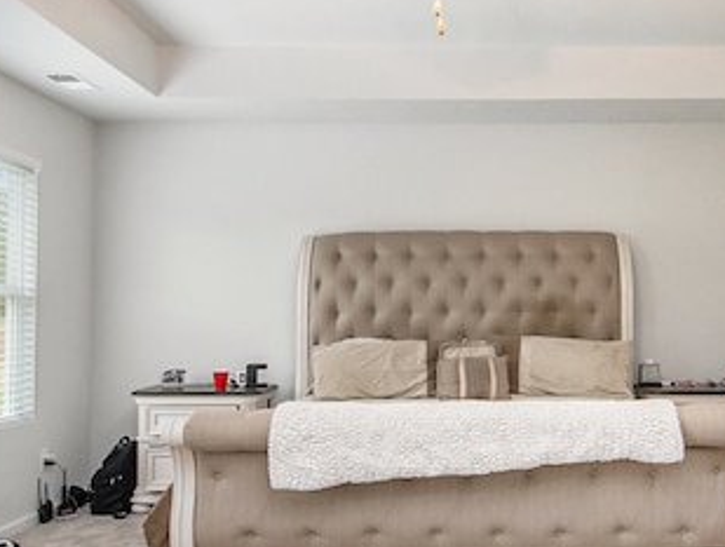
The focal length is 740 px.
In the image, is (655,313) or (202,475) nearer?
(202,475)

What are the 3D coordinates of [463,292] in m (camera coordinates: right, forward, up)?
(0.68, 4.78, -0.13)

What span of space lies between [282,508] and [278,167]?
3151 mm

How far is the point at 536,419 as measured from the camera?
2356mm

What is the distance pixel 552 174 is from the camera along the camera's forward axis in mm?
4996

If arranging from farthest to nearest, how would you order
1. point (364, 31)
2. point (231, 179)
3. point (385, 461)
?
point (231, 179)
point (364, 31)
point (385, 461)

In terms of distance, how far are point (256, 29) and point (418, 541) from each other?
123 inches

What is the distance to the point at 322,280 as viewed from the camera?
193 inches

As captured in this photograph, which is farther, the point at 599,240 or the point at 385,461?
the point at 599,240

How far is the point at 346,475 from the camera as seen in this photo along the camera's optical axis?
2.39 metres

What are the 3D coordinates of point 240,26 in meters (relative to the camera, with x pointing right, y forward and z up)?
(-0.66, 4.41, 1.38)

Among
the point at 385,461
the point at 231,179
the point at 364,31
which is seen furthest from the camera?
the point at 231,179

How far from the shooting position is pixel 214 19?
14.2 ft

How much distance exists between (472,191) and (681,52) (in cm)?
157

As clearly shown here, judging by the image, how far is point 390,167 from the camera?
514cm

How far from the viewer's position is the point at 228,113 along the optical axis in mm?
5068

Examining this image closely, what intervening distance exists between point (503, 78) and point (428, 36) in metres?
0.52

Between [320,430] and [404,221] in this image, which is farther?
[404,221]

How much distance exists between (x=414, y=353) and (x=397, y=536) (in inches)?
83.9

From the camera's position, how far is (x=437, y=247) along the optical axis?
15.9ft

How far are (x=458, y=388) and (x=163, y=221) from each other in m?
2.39

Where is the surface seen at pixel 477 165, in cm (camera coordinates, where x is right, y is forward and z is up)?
(81, 506, 73)

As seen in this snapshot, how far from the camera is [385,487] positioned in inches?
97.2
